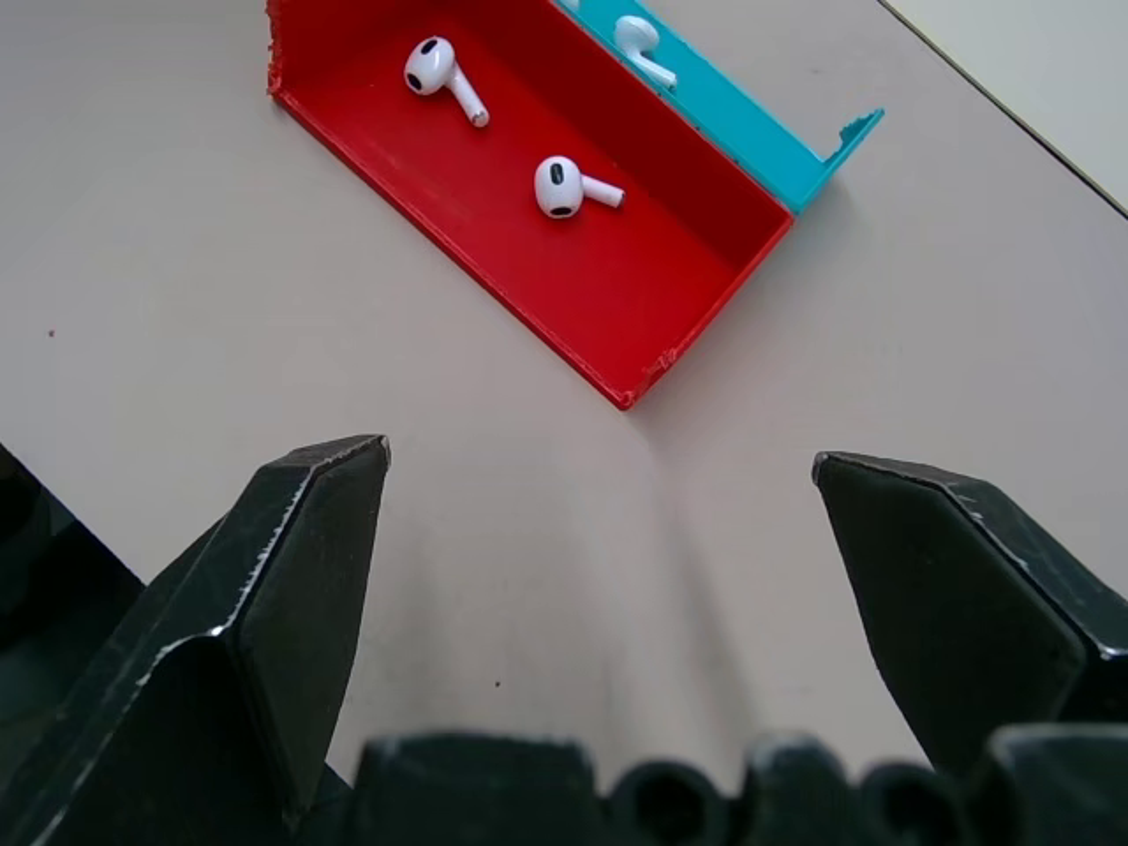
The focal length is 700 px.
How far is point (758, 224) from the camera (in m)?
0.224
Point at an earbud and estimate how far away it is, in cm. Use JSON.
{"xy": [561, 189], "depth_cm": 21.8}
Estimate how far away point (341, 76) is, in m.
0.219
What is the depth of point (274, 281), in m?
0.191
